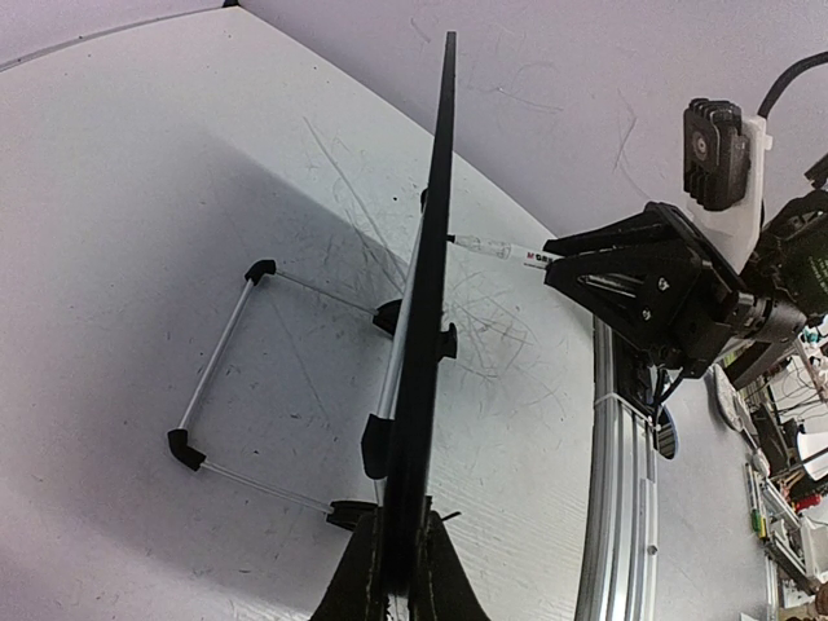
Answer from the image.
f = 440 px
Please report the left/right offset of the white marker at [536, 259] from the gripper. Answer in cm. 6.8 cm right
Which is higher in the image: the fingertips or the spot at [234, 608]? the fingertips
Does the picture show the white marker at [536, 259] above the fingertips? yes
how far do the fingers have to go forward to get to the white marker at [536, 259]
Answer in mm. 148 mm
